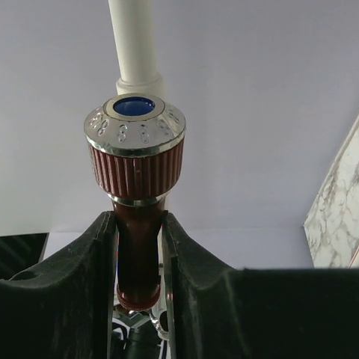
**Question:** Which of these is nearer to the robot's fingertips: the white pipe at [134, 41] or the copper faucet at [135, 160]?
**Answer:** The copper faucet

